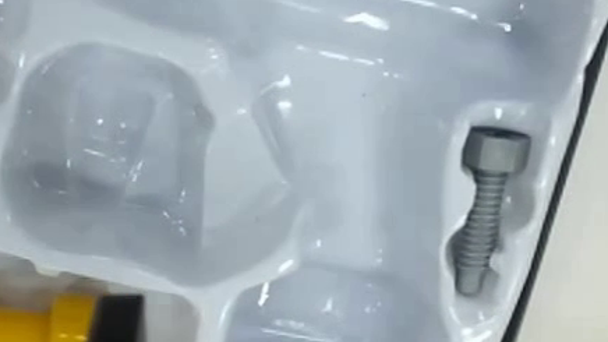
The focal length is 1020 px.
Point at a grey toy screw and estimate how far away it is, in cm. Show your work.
Position in the image: (494, 157)
Opposite edges: (454, 272), (503, 129)
Apparent span = √((503 - 454)² + (272 - 129)²) = 151 px
Actual span ≈ 4.8 cm
Distance = focal length × actual span / apparent span = 1020 × 4.8 / 151 = 32.4 cm
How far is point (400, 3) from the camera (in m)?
0.325
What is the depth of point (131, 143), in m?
0.335
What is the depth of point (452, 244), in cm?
32.6
